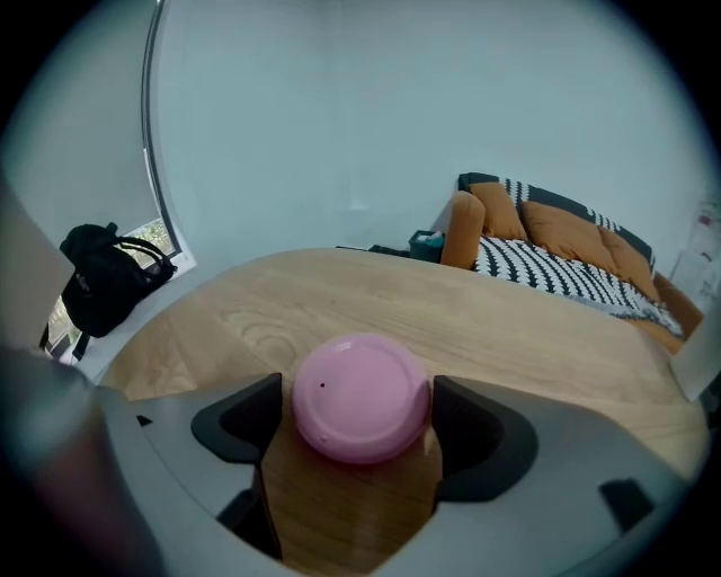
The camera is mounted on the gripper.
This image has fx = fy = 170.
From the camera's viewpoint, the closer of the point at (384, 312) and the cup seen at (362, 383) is the cup seen at (362, 383).
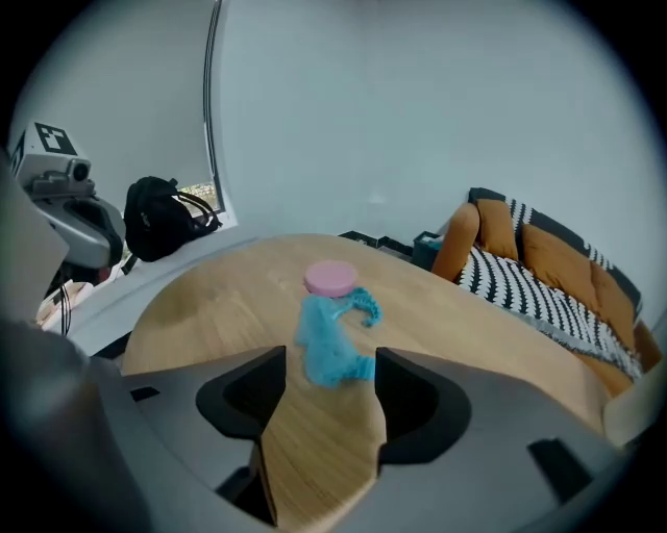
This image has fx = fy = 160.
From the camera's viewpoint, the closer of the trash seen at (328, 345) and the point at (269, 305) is the trash seen at (328, 345).
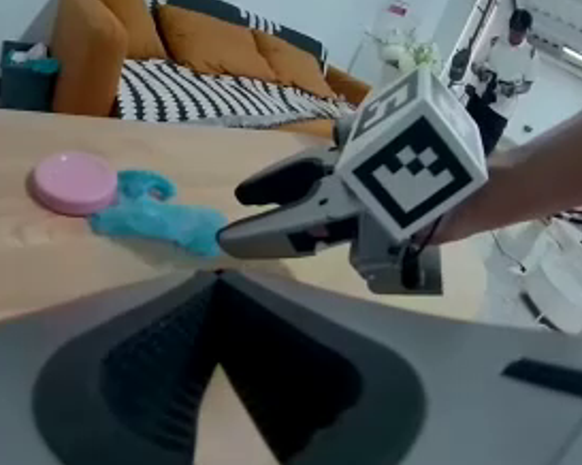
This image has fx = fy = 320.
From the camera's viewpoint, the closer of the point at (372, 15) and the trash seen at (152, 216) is the trash seen at (152, 216).
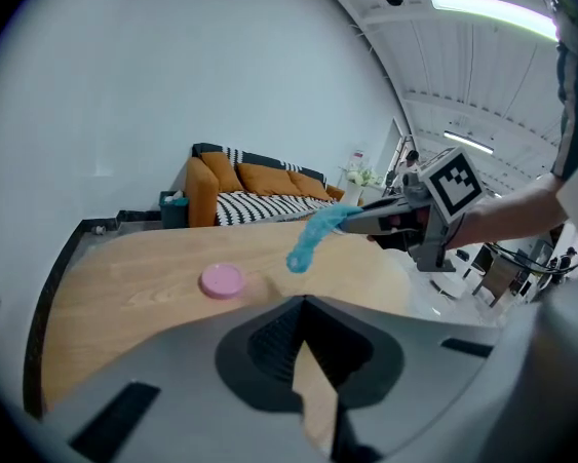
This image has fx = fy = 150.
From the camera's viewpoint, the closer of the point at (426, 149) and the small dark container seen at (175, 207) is the small dark container seen at (175, 207).
